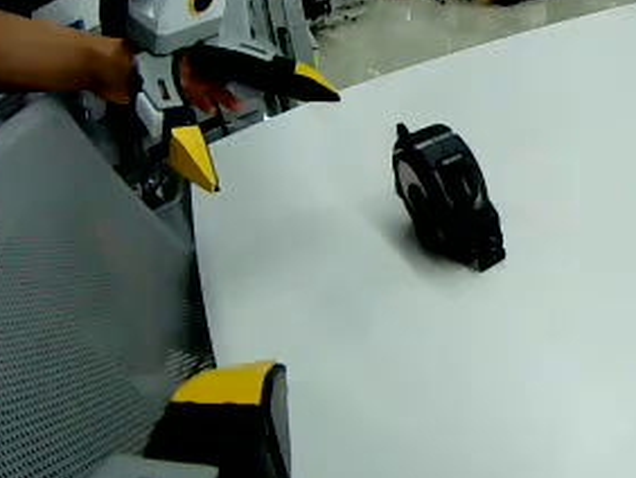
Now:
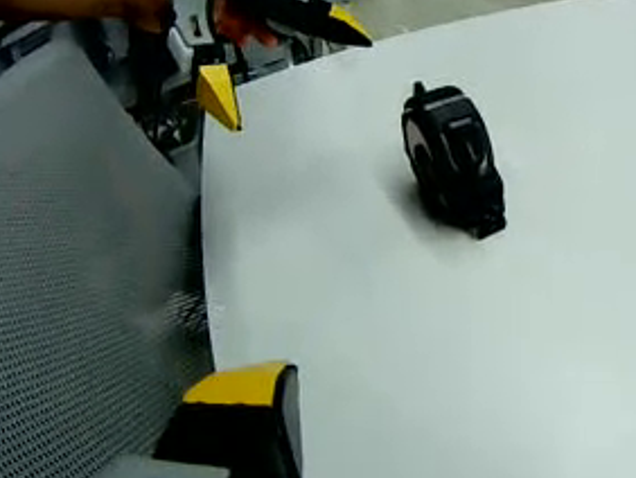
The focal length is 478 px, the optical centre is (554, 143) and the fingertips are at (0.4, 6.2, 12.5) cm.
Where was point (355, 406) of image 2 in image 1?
[358, 437]
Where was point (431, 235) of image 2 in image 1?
[431, 270]
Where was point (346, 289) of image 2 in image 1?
[352, 330]
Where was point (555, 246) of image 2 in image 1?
[552, 272]
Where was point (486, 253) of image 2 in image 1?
[486, 284]
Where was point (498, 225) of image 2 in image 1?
[498, 255]
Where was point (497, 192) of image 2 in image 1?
[494, 224]
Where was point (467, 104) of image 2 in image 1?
[457, 141]
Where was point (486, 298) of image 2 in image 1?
[486, 327]
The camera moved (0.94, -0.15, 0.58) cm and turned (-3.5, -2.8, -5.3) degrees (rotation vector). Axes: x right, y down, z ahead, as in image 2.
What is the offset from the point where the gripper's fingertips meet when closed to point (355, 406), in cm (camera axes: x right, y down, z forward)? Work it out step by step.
In image 1: (358, 437)
Lens distortion: too large to triangulate
Depth by eye ≈ 21.1 cm
Right of the camera ≈ -10.6 cm
Down from the camera ≈ 14.1 cm
Offset = (right, down, depth) - fingertips = (-10.6, 14.1, 21.1) - (0.4, 6.2, 12.5) = (-11.0, 7.9, 8.6) cm
Between the fingers? no
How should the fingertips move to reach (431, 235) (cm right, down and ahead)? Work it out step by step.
In image 1: (431, 270)
Lens distortion: too large to triangulate
Depth by eye ≈ 33.3 cm
Right of the camera ≈ -8.8 cm
Down from the camera ≈ 6.6 cm
Offset = (right, down, depth) - fingertips = (-8.8, 6.6, 33.3) - (0.4, 6.2, 12.5) = (-9.2, 0.4, 20.8) cm
Between the fingers? no
